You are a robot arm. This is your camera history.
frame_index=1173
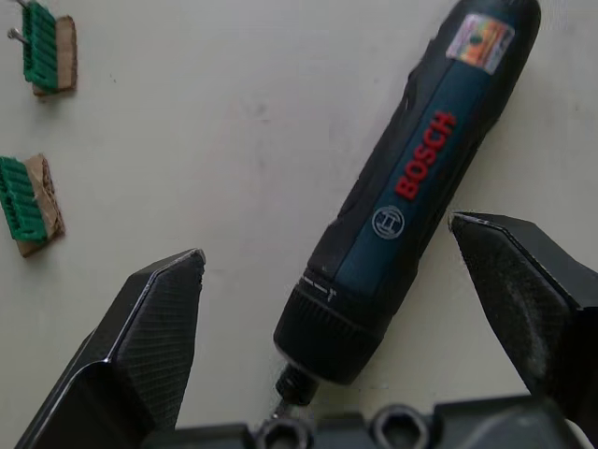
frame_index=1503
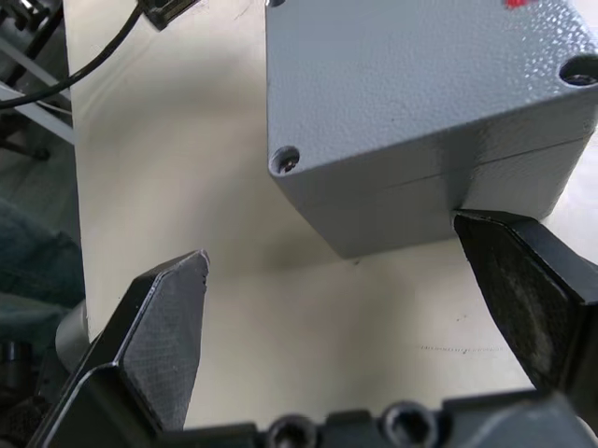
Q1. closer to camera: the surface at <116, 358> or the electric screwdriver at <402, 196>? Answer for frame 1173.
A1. The surface at <116, 358>

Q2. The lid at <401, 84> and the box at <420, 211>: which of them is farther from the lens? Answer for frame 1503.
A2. The box

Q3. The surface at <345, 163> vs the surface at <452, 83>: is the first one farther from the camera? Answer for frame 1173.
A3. Yes

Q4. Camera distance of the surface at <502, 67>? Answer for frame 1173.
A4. About 13.0 cm

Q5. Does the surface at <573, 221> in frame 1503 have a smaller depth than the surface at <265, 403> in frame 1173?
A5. Yes

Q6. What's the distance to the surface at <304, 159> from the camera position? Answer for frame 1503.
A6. About 8.6 cm

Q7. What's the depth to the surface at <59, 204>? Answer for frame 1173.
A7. About 17.5 cm

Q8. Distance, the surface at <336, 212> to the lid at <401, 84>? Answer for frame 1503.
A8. About 3.8 cm

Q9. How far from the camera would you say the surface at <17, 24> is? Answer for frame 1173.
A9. About 19.6 cm

